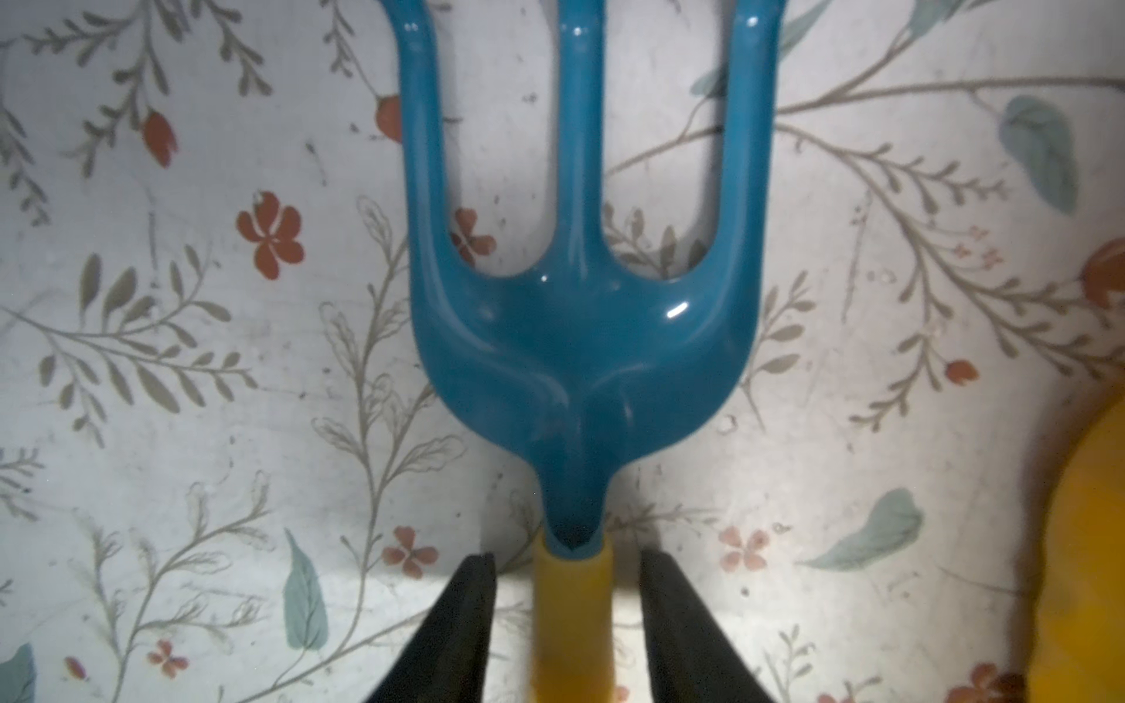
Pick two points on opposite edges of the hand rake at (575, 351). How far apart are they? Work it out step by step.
Real span ≈ 6.9 cm
Endpoints: (418, 351), (750, 351)
Span in pixels = 750 - 418 = 332 px
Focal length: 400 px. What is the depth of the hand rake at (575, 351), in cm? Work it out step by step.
Depth = focal length × real span / span in pixels = 400 × 6.9 / 332 = 8.3 cm
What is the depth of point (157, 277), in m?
0.093
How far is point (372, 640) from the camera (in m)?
0.107
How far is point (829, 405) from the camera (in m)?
0.085
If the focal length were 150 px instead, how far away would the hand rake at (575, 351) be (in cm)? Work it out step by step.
Depth = focal length × real span / span in pixels = 150 × 6.9 / 332 = 3.1 cm
